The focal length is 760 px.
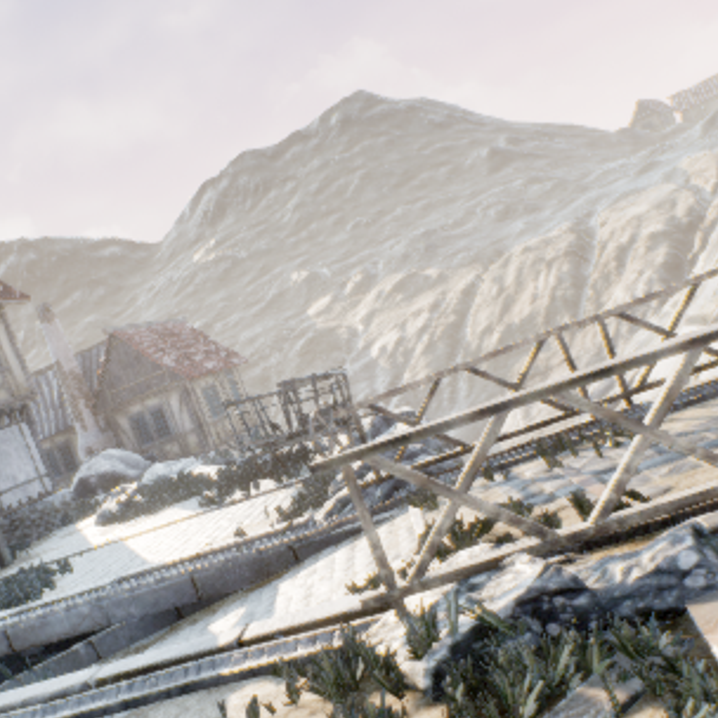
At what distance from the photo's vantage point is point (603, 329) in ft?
30.7

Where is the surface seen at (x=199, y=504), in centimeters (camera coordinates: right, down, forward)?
(-325, 297, 1477)

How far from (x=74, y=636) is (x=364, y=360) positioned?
181ft

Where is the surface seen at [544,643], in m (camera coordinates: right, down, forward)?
(0.96, 1.52, 4.05)

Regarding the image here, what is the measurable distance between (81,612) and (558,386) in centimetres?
753

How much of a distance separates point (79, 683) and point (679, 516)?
16.0 ft

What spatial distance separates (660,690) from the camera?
143 inches

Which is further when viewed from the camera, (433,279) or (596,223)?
(433,279)

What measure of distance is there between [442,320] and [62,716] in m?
60.6

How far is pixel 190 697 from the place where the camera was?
5.34m

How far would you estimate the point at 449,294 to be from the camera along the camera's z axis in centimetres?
7084

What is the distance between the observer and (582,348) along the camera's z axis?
52.0 meters

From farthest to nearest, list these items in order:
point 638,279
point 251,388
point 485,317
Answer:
1. point 251,388
2. point 485,317
3. point 638,279

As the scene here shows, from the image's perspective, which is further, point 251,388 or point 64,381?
point 251,388

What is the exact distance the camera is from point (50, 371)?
109 ft

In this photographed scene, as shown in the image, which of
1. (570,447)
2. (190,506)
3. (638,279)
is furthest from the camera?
(638,279)

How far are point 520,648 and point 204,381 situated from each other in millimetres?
28239

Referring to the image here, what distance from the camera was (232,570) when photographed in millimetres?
9207

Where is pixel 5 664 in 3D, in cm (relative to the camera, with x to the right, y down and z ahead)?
(-524, 455, 1019)

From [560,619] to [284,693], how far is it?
177 centimetres

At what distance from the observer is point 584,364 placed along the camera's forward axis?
50272mm

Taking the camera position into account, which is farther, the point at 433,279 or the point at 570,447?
the point at 433,279

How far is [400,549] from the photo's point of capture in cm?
741
